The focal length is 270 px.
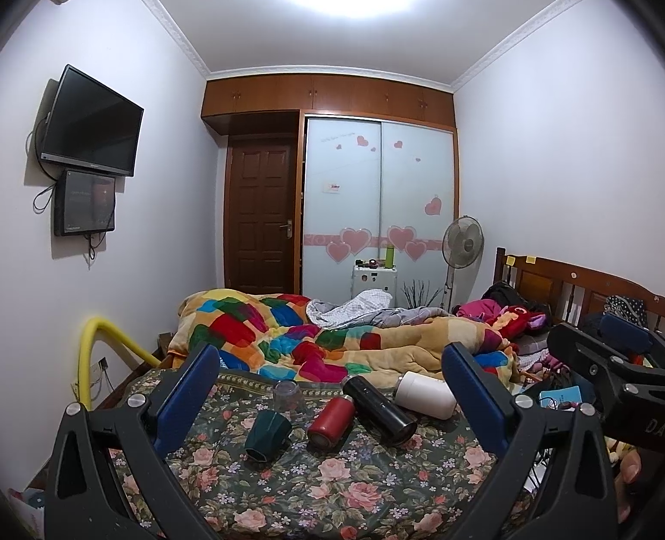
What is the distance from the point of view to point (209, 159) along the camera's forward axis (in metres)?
2.474

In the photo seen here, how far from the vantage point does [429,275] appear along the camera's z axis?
2444 mm

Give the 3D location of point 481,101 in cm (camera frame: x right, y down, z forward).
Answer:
(128.7, -144.7, 167.8)

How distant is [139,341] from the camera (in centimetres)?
135.3

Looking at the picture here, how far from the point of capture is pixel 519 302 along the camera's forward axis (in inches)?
47.73

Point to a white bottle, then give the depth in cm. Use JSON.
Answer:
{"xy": [425, 394], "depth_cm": 48.2}

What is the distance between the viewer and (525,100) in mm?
1144

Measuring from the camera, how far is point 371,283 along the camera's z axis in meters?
2.093

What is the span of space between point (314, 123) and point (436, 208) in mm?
1406

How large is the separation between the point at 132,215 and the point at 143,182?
0.834 ft

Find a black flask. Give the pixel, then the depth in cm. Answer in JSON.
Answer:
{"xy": [380, 410], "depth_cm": 45.7}

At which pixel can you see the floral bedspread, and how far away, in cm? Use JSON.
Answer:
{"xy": [330, 487], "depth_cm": 32.5}

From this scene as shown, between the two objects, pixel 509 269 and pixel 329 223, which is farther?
pixel 329 223

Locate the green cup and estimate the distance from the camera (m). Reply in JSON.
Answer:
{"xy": [268, 438], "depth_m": 0.380}

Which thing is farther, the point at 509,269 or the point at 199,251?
the point at 199,251

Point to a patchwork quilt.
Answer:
(313, 336)

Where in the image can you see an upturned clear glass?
[288, 394]

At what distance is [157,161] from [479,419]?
209.5 cm

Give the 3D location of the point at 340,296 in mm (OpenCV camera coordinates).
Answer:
(74, 242, 2450)

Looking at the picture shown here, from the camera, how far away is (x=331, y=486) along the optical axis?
1.072ft

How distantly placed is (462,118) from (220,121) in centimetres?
242.9

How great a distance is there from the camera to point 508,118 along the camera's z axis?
1.382 metres
